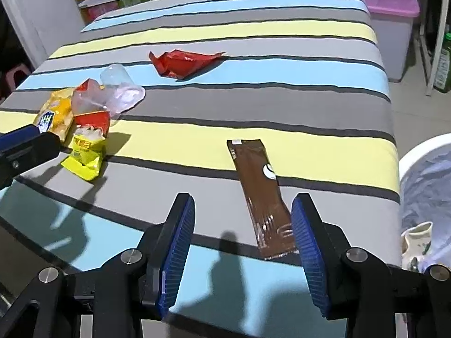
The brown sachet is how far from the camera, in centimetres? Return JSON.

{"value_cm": 17.5}

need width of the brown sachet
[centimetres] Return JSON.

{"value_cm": 2.2}

